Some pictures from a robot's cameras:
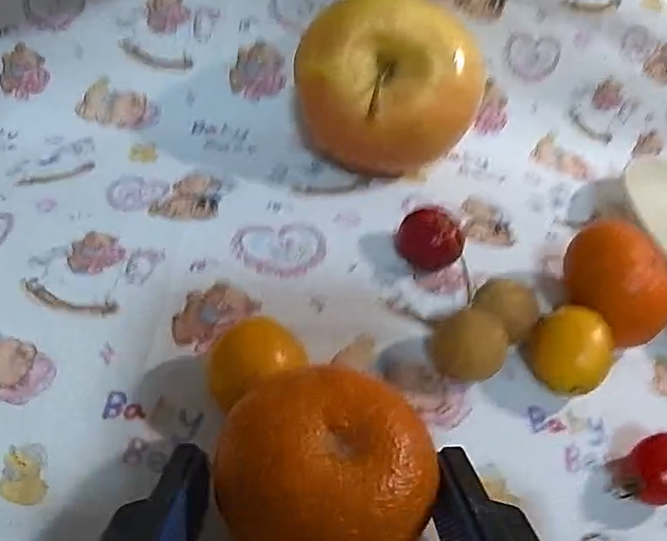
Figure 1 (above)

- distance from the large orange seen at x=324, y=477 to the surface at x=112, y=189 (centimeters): 18
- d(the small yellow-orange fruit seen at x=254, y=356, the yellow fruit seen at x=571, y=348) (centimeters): 10
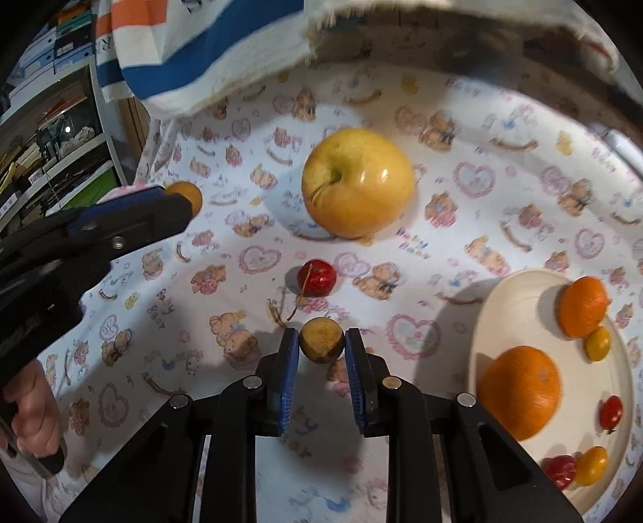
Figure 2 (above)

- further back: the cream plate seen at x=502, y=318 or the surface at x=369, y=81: surface at x=369, y=81
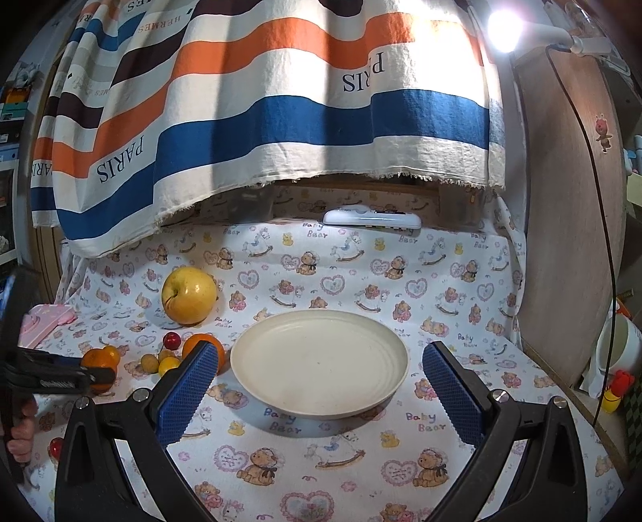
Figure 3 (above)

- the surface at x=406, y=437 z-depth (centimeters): 17
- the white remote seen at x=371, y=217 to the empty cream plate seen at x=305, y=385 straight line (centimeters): 23
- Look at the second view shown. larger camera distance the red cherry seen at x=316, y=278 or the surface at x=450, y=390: red cherry seen at x=316, y=278
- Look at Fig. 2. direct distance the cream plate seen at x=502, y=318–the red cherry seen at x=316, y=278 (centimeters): 13
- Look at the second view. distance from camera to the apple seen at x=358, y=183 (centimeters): 16
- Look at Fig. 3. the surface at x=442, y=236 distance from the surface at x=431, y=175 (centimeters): 11
